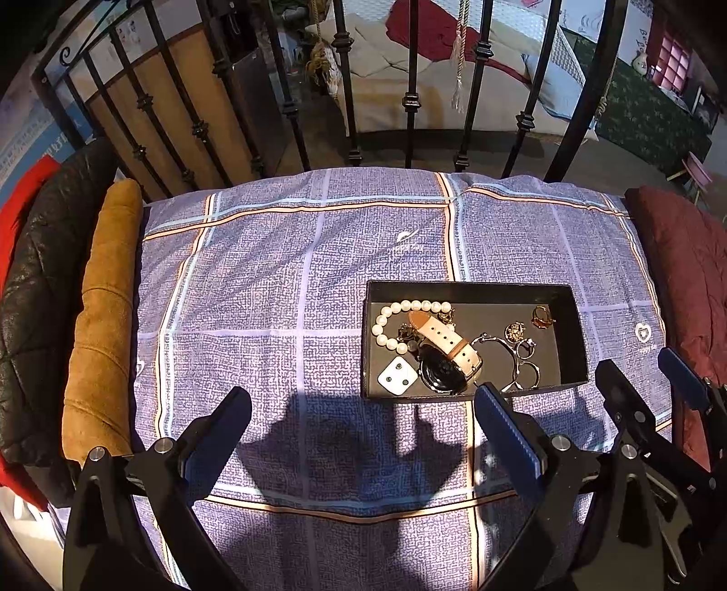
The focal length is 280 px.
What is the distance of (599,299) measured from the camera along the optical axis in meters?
0.248

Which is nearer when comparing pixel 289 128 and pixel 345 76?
pixel 345 76

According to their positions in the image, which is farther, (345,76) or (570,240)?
(345,76)

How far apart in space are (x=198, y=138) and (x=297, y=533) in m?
0.735

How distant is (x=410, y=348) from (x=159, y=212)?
1.407ft

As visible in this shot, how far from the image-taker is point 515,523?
0.166 meters

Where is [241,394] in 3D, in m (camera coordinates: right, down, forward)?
(-0.045, 0.032, 0.092)

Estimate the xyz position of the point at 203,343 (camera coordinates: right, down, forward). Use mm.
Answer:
(-161, 38, 248)

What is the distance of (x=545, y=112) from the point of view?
2.271ft

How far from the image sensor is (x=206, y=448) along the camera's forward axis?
0.065 metres

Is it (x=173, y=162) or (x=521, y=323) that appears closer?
(x=521, y=323)

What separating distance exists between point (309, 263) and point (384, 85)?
0.883m

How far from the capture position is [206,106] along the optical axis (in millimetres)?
409

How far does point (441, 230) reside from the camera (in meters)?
0.279

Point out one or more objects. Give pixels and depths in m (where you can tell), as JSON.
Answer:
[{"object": "pearl bracelet", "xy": [383, 318]}, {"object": "silver bangle", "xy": [511, 359]}, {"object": "black open box", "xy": [574, 328], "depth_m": 0.209}, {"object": "beige strap", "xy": [448, 353], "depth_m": 0.183}, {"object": "black jacket", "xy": [32, 291]}, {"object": "purple checked cloth", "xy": [282, 296], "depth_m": 0.266}]

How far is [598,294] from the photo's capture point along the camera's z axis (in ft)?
0.822

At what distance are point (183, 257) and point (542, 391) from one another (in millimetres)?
423

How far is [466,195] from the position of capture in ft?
0.948
